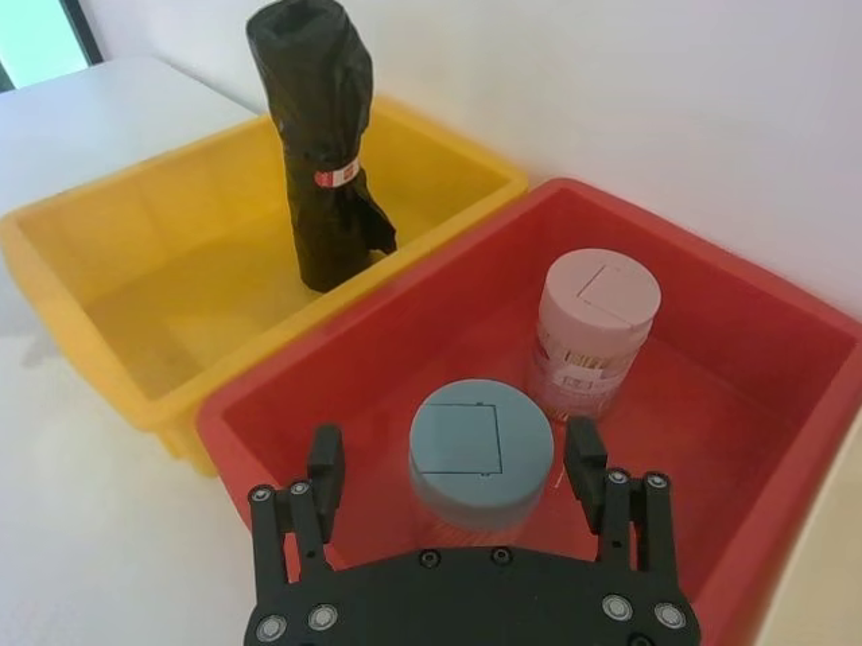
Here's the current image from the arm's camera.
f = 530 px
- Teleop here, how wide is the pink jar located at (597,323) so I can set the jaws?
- 4.6 centimeters
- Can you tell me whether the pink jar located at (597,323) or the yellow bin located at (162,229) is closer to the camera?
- The pink jar
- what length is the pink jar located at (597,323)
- 8.4 centimeters
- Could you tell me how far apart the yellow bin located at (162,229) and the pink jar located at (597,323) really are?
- 27.7 centimeters
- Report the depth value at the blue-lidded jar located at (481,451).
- 17.4 centimeters
